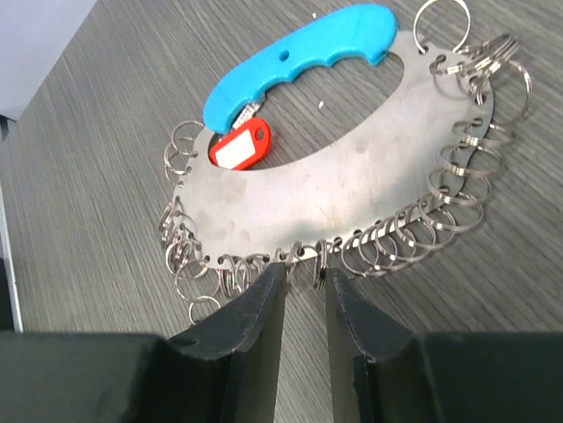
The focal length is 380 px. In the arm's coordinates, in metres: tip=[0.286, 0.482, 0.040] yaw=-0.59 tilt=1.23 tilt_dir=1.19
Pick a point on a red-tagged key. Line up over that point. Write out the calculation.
Red-tagged key: pixel (245, 145)
Where the gripper would land: (325, 283)
Offset right in the picture ≈ -0.041 m
Offset up in the picture ≈ 0.075 m
Picture right, in the arm's axes = (cos(yaw), sin(yaw)) = (cos(-0.59), sin(-0.59)) = (0.831, -0.556)
Picture up, in the arm's axes = (-sin(yaw), cos(yaw)) = (0.556, 0.831)
Move = offset right × picture right + offset up × picture up = -0.041 × (0.831, -0.556) + 0.075 × (0.556, 0.831) = (0.008, 0.085) m
Goal = tip + move = (0.286, 0.482) + (0.008, 0.085) = (0.294, 0.567) m
Length of the move = √(0.008² + 0.085²) = 0.085 m
Lined up before the move (within 0.02 m)? 0.085 ≥ 0.02, so no
